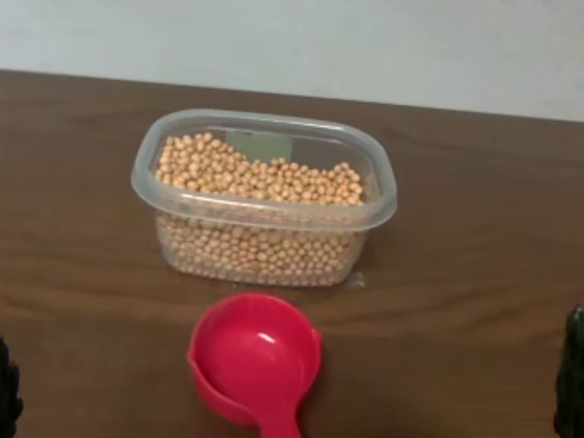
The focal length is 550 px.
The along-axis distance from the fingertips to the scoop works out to 0.150m.
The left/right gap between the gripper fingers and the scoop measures 0.011m left.
